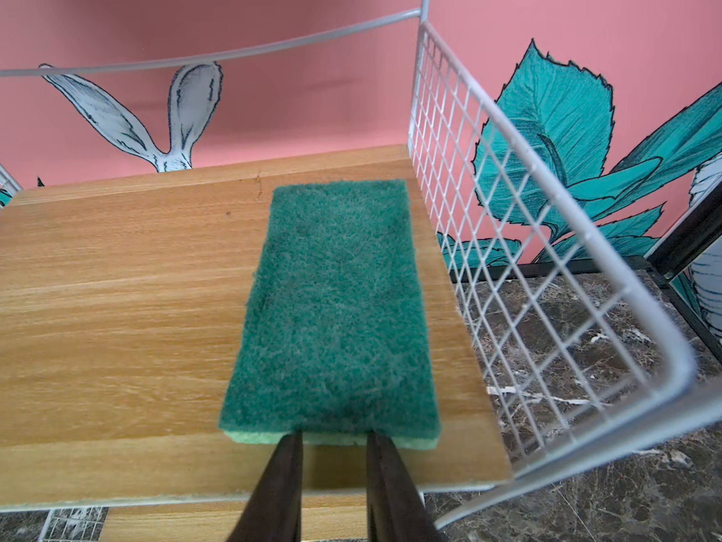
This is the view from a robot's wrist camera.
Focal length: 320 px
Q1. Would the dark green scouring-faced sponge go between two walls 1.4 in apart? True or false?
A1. False.

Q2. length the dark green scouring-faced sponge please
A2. 4.5 in.

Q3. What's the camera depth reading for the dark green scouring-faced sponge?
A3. 4.2 in.

